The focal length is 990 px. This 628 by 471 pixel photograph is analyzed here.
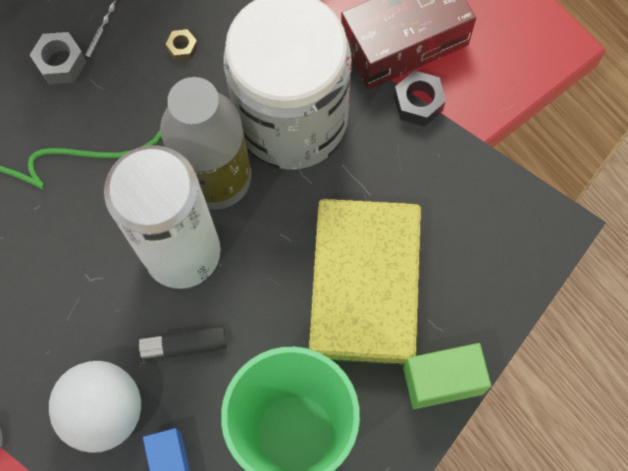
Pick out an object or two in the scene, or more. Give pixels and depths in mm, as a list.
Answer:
- nut (53, 46): 722 mm
- box (404, 35): 685 mm

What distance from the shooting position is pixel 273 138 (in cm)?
64.6

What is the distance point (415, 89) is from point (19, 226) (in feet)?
0.98

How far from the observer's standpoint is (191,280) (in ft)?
2.16

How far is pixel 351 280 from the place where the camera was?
65.0 centimetres

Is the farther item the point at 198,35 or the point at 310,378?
the point at 198,35

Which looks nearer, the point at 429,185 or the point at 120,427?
the point at 120,427

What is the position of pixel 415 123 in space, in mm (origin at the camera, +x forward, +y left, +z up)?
(709, -73, 80)

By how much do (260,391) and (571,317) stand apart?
911mm

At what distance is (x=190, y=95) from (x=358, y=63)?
0.555ft

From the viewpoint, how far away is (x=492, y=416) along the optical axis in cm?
138.4

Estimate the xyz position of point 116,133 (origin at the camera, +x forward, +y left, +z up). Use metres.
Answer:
(0.711, 0.142, 0.073)

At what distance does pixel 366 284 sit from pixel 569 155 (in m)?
0.68

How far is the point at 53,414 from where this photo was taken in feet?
1.99

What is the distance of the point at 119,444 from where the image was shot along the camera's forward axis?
62.0cm

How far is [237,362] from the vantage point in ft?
2.17

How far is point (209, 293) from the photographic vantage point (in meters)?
0.68

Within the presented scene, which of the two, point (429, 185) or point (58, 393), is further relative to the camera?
point (429, 185)
